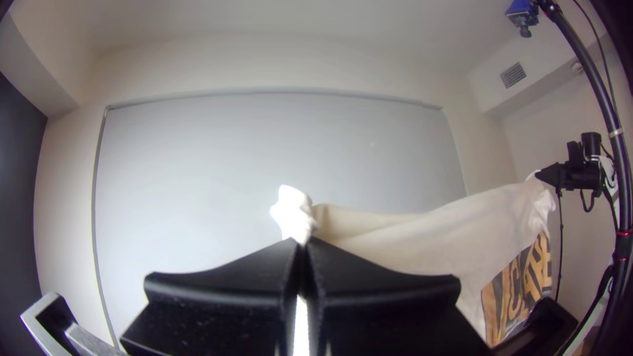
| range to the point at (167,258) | 61.5 cm |
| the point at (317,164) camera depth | 77.3 cm |
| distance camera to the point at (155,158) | 67.9 cm |
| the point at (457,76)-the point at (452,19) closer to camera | the point at (452,19) |
